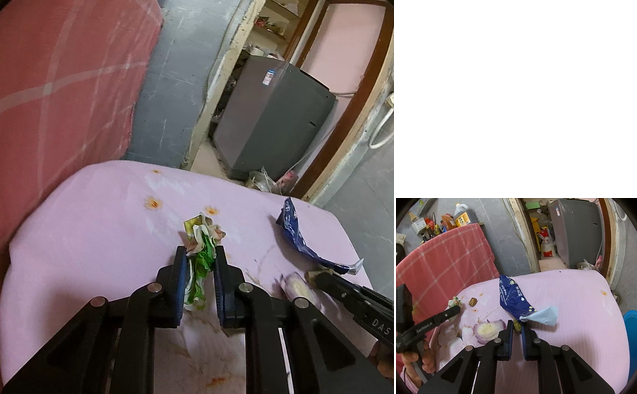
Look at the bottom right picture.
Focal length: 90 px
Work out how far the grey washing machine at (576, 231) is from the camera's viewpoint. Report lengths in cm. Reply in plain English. From the viewpoint of this photo, the grey washing machine at (576, 231) is 57.3 centimeters away.
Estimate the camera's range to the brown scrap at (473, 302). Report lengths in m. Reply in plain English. The brown scrap at (473, 302) sits 0.206 meters from the camera.
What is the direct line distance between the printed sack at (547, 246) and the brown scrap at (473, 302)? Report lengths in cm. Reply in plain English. A string stretched from the printed sack at (547, 246) to the brown scrap at (473, 302) would measure 142.6 centimeters.
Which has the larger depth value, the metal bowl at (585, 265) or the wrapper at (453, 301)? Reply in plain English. Of the metal bowl at (585, 265) and the wrapper at (453, 301), the more remote from the camera is the metal bowl.
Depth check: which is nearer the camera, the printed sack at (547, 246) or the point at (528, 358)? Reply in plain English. Depth-wise, of the printed sack at (547, 246) and the point at (528, 358), the nearer is the point at (528, 358).
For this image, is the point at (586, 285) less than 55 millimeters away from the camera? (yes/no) No.
